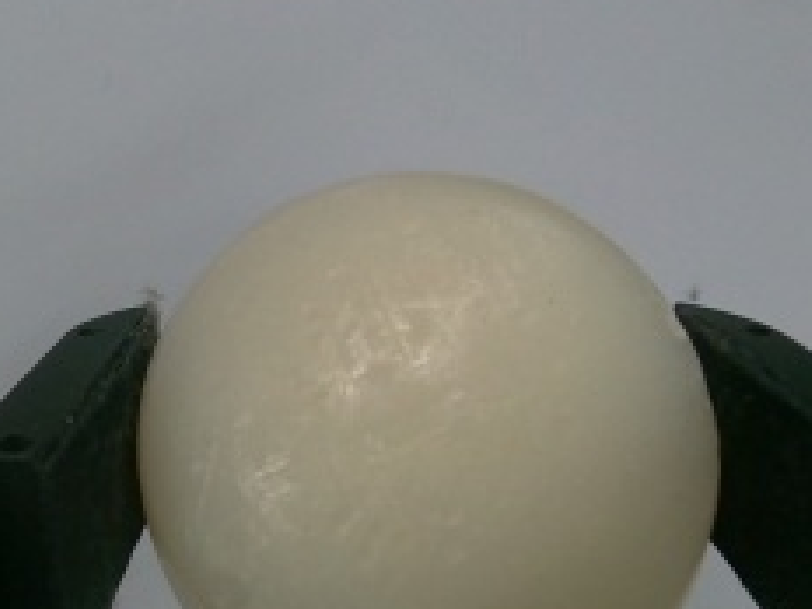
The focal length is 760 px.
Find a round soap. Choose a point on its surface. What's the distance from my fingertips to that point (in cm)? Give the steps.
Where the fingertips would meet: at (401, 355), depth ≈ 11.2 cm
Round soap: at (432, 446), depth ≈ 7.1 cm
Forward = object depth - fingertip depth = 7.1 - 11.2 = -4.1 cm
Right of the fingertips ≈ -0.1 cm
Down from the fingertips ≈ 0.6 cm
Distance = √(forward² + right² + down²) = √((-4.1)² + (-0.1)² + 0.6²) = 4.1 cm
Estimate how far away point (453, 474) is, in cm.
7.1
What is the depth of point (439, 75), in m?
0.237
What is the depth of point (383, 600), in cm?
6.9
